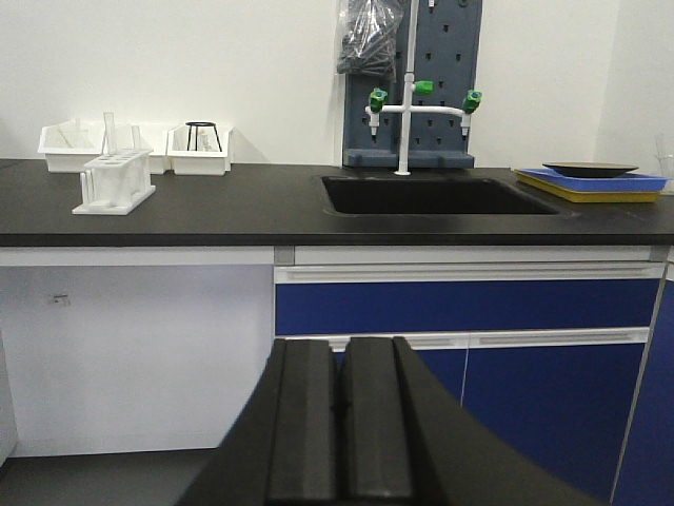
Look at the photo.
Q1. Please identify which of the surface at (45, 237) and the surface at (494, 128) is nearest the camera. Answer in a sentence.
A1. Between the surface at (494, 128) and the surface at (45, 237), the nearer to the camera turns out to be the surface at (45, 237).

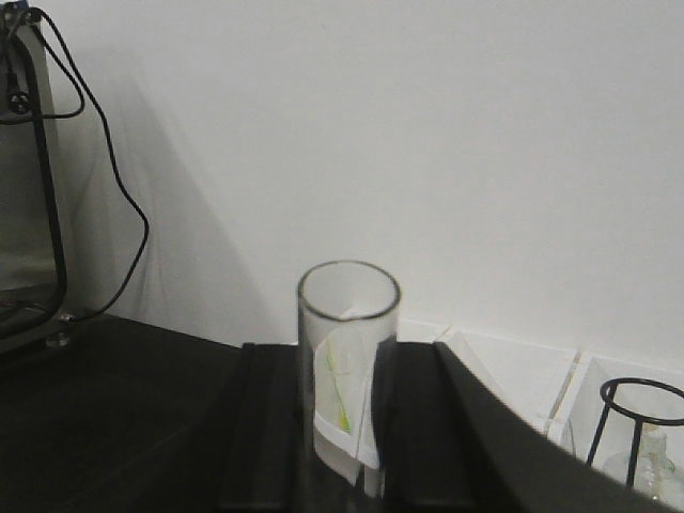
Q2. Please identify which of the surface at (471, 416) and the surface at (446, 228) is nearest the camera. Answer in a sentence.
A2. Between the surface at (446, 228) and the surface at (471, 416), the nearer to the camera turns out to be the surface at (471, 416).

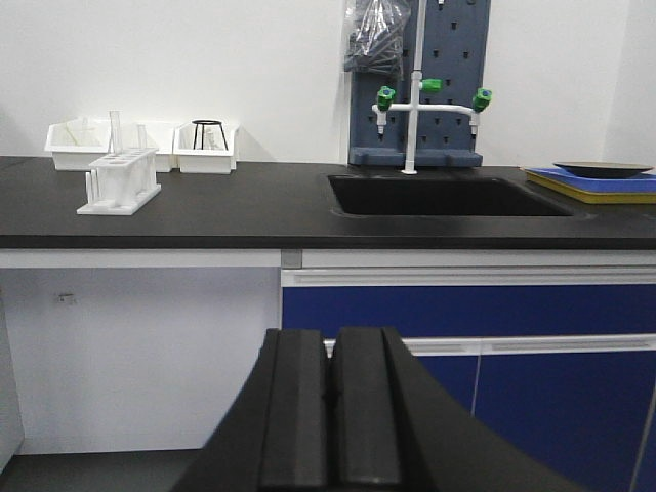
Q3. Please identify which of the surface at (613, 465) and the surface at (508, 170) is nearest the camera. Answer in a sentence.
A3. Between the surface at (508, 170) and the surface at (613, 465), the nearer to the camera turns out to be the surface at (613, 465).

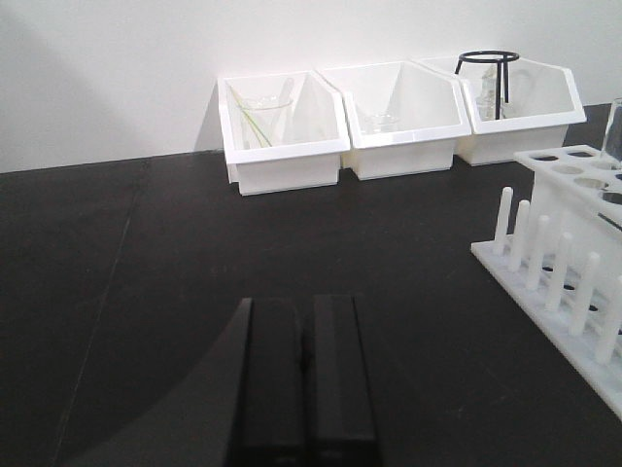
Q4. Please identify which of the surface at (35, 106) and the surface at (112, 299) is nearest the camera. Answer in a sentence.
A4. Between the surface at (112, 299) and the surface at (35, 106), the nearer to the camera turns out to be the surface at (112, 299).

